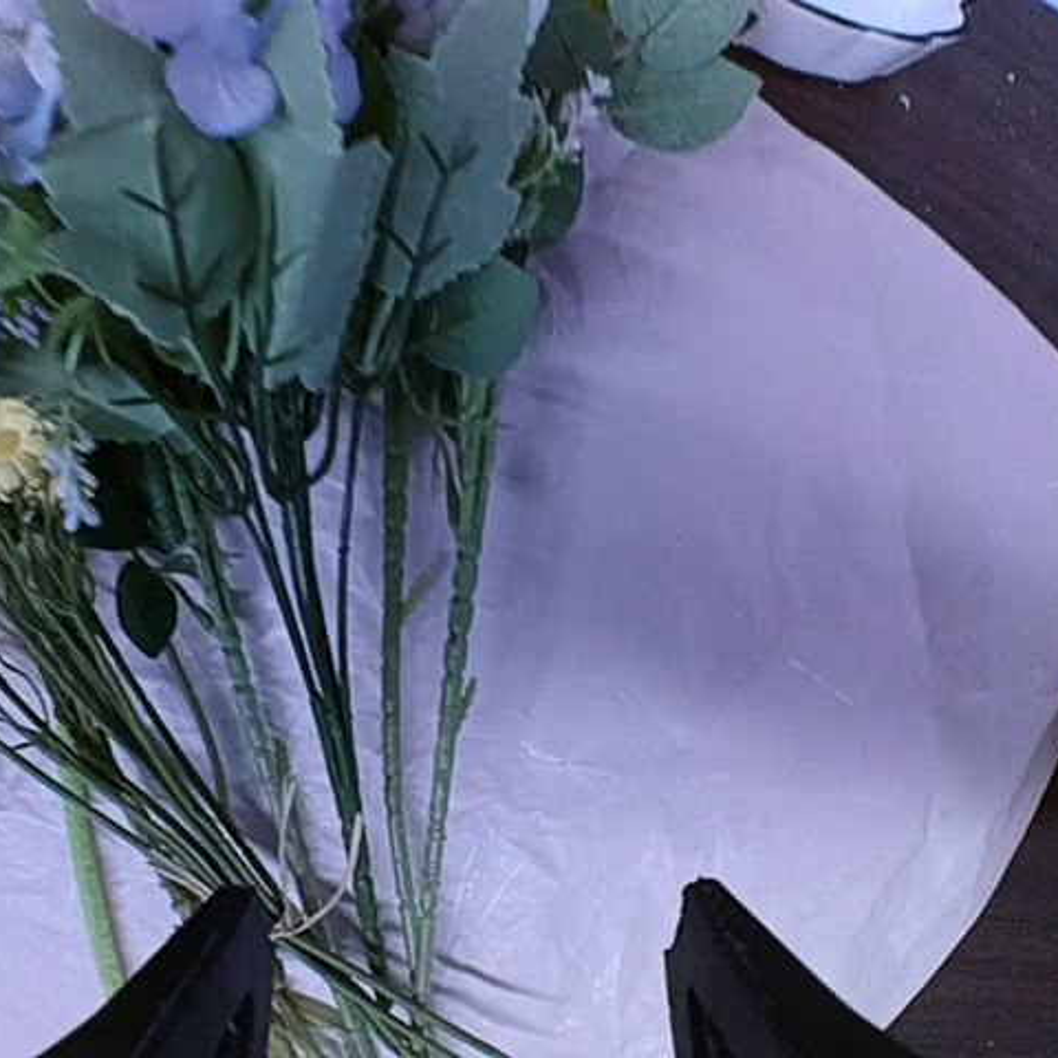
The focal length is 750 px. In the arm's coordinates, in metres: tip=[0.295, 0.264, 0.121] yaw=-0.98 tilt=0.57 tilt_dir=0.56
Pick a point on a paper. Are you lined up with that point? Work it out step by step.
Paper: pixel (823, 519)
Spot straight below the gripper: (463, 781)
Offset right in the picture ≈ 0.111 m
Offset up in the picture ≈ 0.071 m
Picture right, in the arm's axes = (cos(yaw), sin(yaw)) = (cos(-0.98), sin(-0.98)) = (0.557, -0.830)
Picture up, in the arm's axes = (-sin(yaw), cos(yaw)) = (0.830, 0.557)
Move = offset right × picture right + offset up × picture up = 0.111 × (0.557, -0.830) + 0.071 × (0.830, 0.557) = (0.121, -0.053) m
Target = tip + move = (0.295, 0.264) + (0.121, -0.053) = (0.416, 0.211) m
Length of the move = √(0.121² + (-0.053)²) = 0.132 m
Lined up (within 0.02 m)? 0.132 ≥ 0.02, so no
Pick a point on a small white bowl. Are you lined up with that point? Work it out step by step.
Small white bowl: pixel (851, 42)
Spot straight below the gripper: (463, 781)
Offset right in the picture ≈ 0.142 m
Offset up in the picture ≈ 0.235 m
Picture right, in the arm's axes = (cos(yaw), sin(yaw)) = (cos(-0.98), sin(-0.98)) = (0.557, -0.830)
Picture up, in the arm's axes = (-sin(yaw), cos(yaw)) = (0.830, 0.557)
Move = offset right × picture right + offset up × picture up = 0.142 × (0.557, -0.830) + 0.235 × (0.830, 0.557) = (0.274, 0.013) m
Target = tip + move = (0.295, 0.264) + (0.274, 0.013) = (0.569, 0.277) m
Length of the move = √(0.274² + 0.013²) = 0.274 m
Lined up (within 0.02 m)? 0.274 ≥ 0.02, so no
